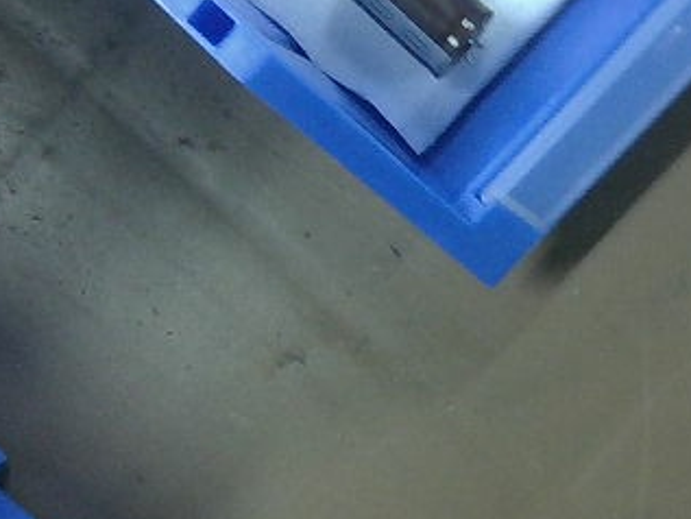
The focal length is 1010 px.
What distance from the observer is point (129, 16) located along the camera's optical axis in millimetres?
411

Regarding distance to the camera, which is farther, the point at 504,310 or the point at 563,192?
the point at 504,310

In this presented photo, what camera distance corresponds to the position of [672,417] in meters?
0.40

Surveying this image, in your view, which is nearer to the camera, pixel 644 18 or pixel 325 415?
pixel 644 18

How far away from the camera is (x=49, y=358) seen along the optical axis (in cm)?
42.8

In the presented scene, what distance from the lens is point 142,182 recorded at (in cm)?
41.6

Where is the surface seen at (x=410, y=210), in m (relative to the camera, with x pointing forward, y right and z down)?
(0.305, 0.020, -0.015)

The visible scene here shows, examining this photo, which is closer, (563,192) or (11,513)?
(563,192)

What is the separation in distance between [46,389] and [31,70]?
127 millimetres

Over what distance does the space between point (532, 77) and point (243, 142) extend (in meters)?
0.12

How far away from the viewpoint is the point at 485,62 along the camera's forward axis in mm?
375

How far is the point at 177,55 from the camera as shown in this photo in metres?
0.41

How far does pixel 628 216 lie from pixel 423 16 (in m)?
0.12

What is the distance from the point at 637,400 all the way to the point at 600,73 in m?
0.15

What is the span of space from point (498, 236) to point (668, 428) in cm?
13.7

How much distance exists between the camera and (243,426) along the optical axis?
421 mm

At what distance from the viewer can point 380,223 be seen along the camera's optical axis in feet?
1.33

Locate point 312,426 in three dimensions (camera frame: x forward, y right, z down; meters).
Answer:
(0.418, -0.013, 0.069)

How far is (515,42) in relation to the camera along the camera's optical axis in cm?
37.1

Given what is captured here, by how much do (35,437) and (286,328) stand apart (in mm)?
114

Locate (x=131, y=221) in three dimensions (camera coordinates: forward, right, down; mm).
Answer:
(418, -84, -15)
